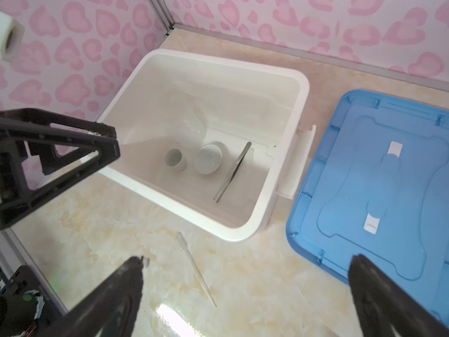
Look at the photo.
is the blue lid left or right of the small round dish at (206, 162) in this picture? right
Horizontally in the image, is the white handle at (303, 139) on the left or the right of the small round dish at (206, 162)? right
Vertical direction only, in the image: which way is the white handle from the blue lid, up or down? up
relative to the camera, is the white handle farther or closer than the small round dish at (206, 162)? closer
